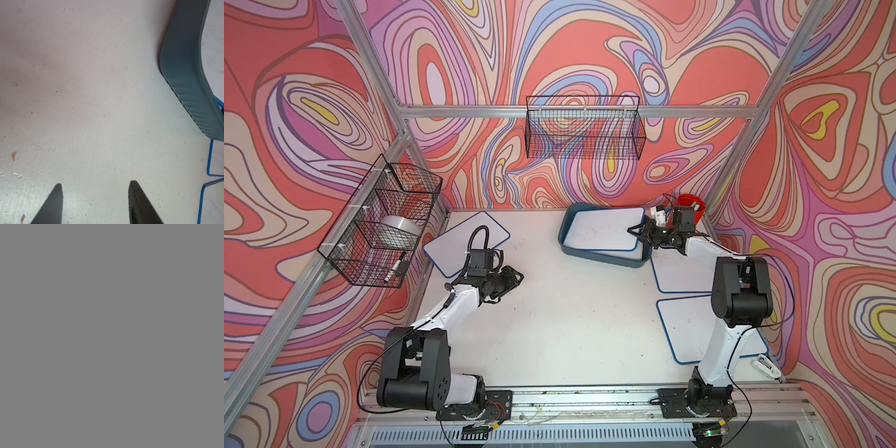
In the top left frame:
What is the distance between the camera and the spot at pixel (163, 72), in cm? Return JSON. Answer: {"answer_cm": 27.5}
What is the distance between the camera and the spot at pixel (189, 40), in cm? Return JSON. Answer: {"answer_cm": 23.0}
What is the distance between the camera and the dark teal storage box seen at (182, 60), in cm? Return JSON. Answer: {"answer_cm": 24.0}
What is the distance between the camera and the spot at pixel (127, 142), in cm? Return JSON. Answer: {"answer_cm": 23.7}
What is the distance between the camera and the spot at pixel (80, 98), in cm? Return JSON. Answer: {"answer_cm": 17.3}
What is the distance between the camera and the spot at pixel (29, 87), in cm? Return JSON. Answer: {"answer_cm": 13.2}
